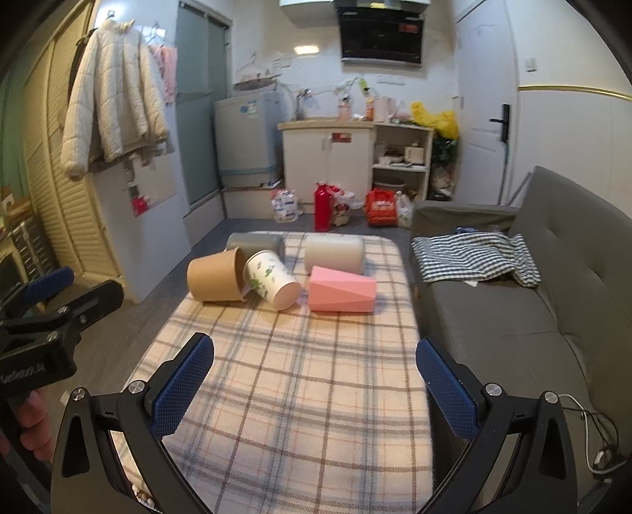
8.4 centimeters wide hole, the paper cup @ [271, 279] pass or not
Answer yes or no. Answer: yes
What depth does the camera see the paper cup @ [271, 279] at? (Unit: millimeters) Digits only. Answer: 360
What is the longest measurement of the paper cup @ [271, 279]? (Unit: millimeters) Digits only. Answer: 101
